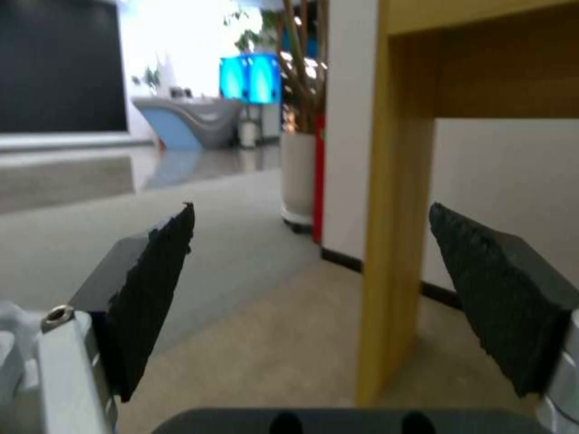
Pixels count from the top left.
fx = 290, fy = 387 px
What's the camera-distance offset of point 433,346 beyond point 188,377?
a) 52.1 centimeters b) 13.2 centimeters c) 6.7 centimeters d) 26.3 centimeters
d
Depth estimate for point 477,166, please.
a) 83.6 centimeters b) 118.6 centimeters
b
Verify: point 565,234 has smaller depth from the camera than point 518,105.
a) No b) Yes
a
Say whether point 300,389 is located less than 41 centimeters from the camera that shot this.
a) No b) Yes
a
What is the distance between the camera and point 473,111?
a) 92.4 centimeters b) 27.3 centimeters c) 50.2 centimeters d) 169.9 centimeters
a
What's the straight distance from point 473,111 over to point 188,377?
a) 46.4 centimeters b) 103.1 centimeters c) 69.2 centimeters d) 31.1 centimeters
b
